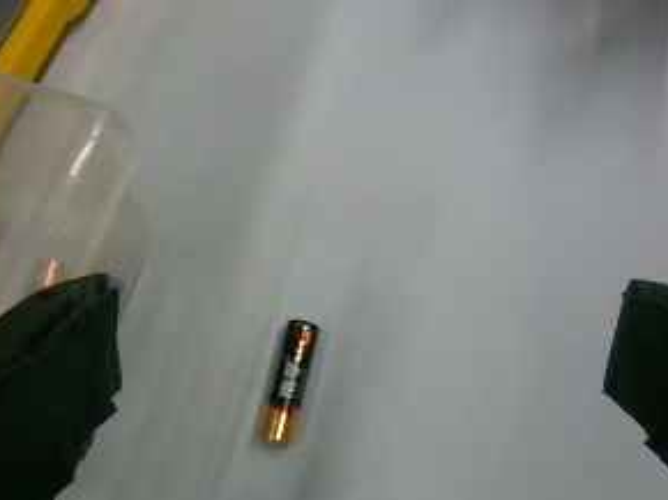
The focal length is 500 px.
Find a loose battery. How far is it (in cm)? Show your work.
Pixel: (289, 381)
Edge pixels: (273, 444), (304, 321)
Span in pixels = sqrt((304 - 273)^2 + (444 - 321)^2) = 127 px
Physical span: about 4.9 cm
Depth = focal length * physical span / span in pixels = 500 * 4.9 / 127 = 19.3 cm
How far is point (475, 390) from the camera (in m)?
0.211
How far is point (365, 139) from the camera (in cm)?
25.1
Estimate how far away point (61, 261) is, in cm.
12.9
